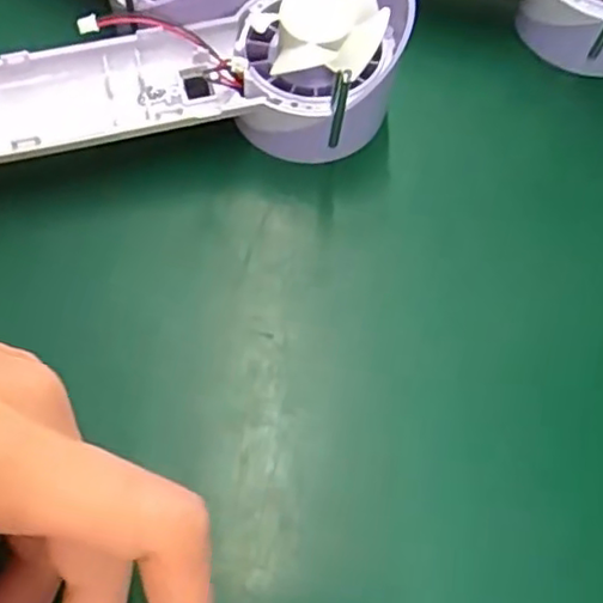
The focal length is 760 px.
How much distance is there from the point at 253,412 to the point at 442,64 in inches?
6.99

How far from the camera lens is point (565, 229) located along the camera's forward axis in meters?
0.409

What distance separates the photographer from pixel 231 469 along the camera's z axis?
0.249 m

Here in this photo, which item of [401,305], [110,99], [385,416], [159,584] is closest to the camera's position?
[159,584]

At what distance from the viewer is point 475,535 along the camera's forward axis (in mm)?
529

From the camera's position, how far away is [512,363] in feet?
1.577

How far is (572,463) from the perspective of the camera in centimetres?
50.0

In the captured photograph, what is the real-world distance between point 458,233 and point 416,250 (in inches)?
1.04

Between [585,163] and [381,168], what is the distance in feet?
0.312

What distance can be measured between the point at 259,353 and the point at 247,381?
1.1 cm

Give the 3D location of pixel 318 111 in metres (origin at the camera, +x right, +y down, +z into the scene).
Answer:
(0.006, -0.067, 0.270)

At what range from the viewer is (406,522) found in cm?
53.9

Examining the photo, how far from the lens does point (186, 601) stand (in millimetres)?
169

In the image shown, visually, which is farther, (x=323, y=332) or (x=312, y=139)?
(x=323, y=332)

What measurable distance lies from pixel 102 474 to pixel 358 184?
272mm

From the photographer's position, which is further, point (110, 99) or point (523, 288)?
point (523, 288)

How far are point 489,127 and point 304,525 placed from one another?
321 millimetres

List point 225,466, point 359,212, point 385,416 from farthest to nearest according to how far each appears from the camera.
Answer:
point 385,416 > point 359,212 > point 225,466

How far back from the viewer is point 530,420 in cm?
49.7

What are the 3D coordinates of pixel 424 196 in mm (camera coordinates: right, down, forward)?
(64, -55, 407)

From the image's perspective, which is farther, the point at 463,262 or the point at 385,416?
the point at 385,416

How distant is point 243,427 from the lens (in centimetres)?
25.4

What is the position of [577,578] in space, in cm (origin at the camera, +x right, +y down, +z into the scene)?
(17.6, 17.8, 51.3)
